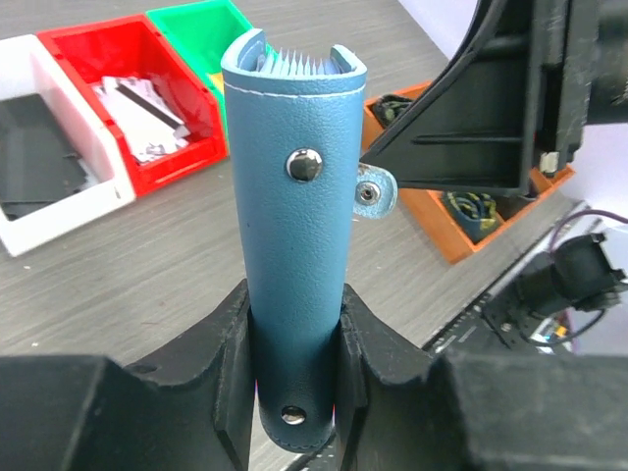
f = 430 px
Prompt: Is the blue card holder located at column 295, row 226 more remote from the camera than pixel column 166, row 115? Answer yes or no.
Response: No.

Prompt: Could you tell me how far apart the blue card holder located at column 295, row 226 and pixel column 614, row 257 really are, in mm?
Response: Around 539 millimetres, point to point.

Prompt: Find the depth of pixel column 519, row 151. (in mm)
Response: Looks like 193 millimetres.

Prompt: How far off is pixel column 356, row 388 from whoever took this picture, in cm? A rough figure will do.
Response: I'd say 7 centimetres.

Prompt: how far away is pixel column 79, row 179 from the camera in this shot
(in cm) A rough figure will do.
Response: Around 42 centimetres.

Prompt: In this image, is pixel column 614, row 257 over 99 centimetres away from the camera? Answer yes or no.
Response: No.

